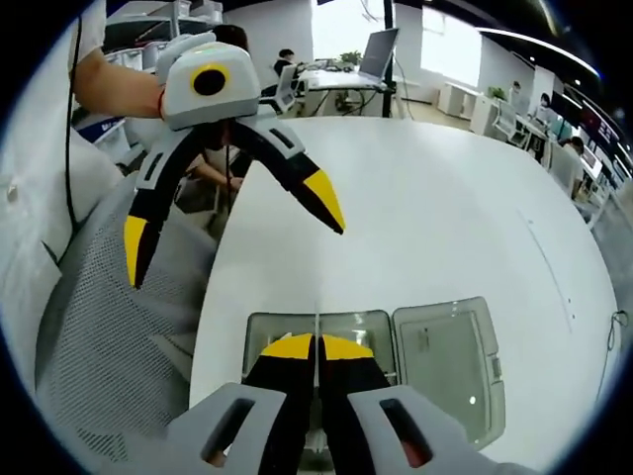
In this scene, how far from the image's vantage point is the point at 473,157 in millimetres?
421

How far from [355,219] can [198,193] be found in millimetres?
871

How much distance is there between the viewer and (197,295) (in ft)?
0.75

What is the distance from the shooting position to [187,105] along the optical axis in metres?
0.11

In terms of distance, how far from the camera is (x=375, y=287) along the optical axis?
0.22 m

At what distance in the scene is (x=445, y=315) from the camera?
0.17m

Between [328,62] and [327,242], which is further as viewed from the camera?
[328,62]

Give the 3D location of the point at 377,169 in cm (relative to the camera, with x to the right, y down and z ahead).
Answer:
(11.3, -13.7, 36.7)

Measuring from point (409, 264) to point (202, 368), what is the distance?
0.864ft

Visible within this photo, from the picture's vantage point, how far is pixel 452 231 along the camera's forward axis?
0.865 ft

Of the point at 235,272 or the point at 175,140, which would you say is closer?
the point at 175,140

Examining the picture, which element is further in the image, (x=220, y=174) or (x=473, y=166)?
(x=220, y=174)

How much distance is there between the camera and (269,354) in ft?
0.26

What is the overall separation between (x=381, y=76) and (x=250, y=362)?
78.7 centimetres

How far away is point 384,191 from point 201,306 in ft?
1.05

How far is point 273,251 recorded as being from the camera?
259 mm

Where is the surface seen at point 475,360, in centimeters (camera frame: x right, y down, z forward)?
(15.1, 11.3, 13.3)

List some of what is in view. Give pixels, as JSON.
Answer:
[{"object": "box", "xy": [371, 332]}]
